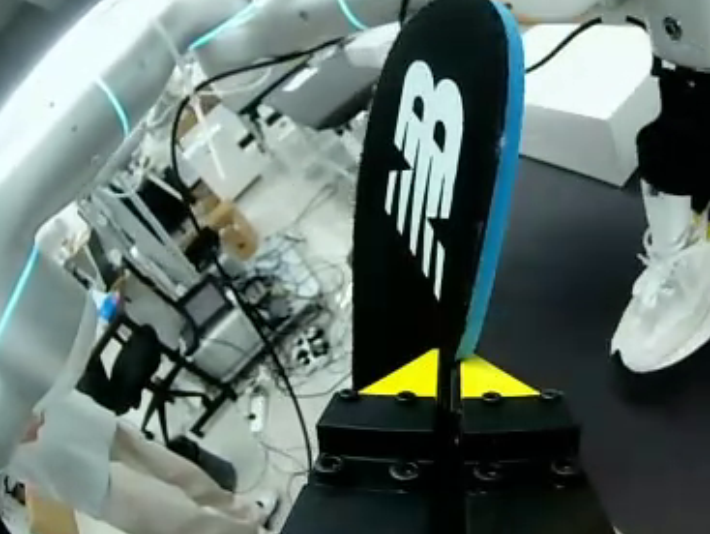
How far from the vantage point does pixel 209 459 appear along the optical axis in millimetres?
1624

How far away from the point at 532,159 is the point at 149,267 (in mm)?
1967

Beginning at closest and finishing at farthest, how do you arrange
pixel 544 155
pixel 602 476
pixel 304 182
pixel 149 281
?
pixel 602 476 → pixel 544 155 → pixel 149 281 → pixel 304 182

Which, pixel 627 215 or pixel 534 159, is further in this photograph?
pixel 534 159

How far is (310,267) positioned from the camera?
2383mm

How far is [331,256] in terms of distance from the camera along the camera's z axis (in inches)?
92.23

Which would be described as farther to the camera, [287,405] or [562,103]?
[287,405]

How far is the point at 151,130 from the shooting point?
4.852ft

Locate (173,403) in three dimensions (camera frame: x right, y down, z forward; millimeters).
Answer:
(-1147, 849, 2257)

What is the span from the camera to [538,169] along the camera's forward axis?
0.683 metres

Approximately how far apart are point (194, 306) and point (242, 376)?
44.1 cm

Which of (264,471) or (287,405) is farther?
(287,405)

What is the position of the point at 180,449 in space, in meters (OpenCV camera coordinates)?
(-0.812, 0.820, 1.590)

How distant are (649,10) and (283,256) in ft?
7.755

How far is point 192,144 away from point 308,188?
1.490 meters

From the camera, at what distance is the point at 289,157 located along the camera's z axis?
12.160 ft

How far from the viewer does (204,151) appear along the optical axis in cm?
349.7

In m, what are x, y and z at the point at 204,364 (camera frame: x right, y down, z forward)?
(-0.779, 0.503, 1.950)

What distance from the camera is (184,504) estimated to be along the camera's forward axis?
98.7cm

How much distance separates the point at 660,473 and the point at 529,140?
1.941ft

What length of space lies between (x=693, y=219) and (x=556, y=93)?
376mm

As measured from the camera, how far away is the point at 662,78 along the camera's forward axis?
8.45 inches

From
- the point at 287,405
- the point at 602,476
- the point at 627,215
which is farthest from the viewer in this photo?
the point at 287,405
